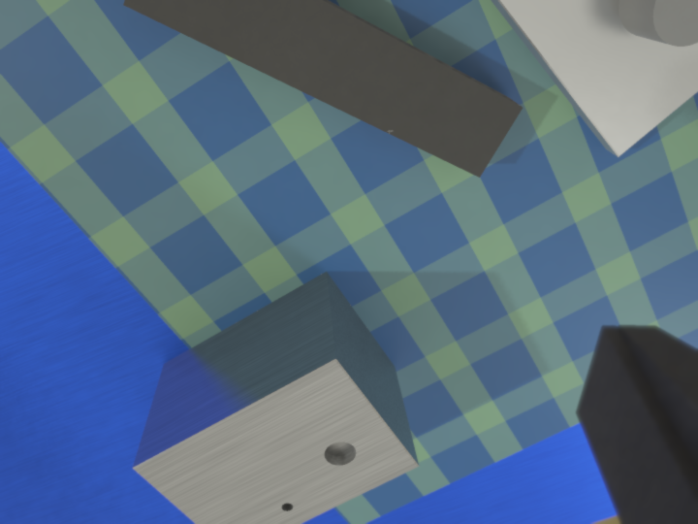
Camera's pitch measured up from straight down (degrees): 28°
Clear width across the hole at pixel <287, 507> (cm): 0.5 cm
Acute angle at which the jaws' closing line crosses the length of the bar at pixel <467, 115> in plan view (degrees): 26°
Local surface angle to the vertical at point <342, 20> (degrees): 90°
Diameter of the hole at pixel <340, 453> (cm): 1.2 cm
